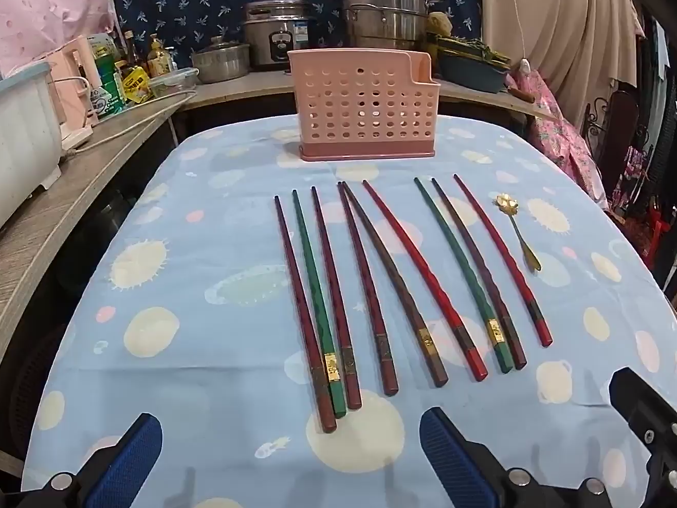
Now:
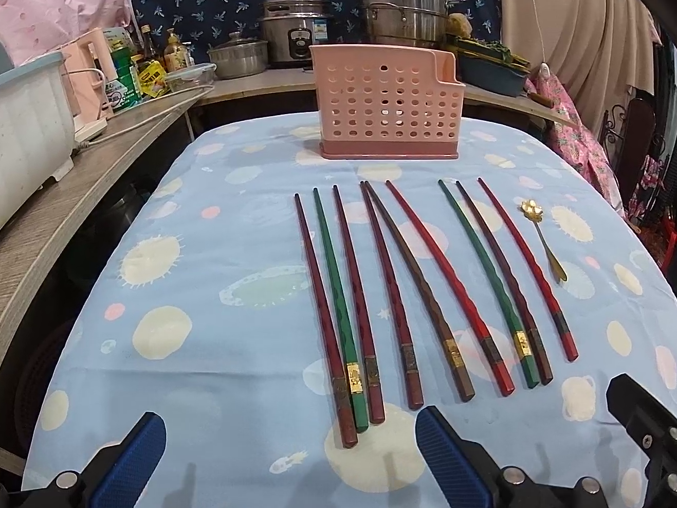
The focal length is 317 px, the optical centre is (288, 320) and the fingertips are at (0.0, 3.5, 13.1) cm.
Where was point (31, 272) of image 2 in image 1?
[25, 278]
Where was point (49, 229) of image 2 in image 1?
[41, 236]
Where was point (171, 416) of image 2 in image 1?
[164, 412]
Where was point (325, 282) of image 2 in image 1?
[303, 279]
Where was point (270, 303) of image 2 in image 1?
[253, 300]
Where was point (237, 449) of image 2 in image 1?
[225, 437]
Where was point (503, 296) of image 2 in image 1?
[476, 288]
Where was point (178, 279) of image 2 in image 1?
[165, 281]
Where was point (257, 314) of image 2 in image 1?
[241, 311]
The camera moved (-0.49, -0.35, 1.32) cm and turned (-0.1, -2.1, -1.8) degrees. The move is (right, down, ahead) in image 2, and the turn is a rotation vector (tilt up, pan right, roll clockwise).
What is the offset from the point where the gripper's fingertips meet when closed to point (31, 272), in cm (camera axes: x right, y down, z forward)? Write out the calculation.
Match in image 1: (25, 278)
Lens distortion: too large to triangulate
Depth by eye ≈ 18.8 cm
Right of the camera ≈ -20.4 cm
Down from the camera ≈ -3.8 cm
Offset = (right, down, depth) - fingertips = (-20.4, -3.8, 18.8) - (0.0, 3.5, 13.1) = (-20.4, -7.3, 5.7) cm
If I closed now, would that point be between the fingertips? no
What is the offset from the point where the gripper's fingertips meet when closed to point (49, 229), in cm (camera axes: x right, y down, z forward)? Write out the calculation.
Match in image 1: (41, 236)
Lens distortion: too large to triangulate
Depth by eye ≈ 22.4 cm
Right of the camera ≈ -22.3 cm
Down from the camera ≈ -8.4 cm
Offset = (right, down, depth) - fingertips = (-22.3, -8.4, 22.4) - (0.0, 3.5, 13.1) = (-22.3, -11.9, 9.3) cm
If I closed now, would that point be between the fingertips? no
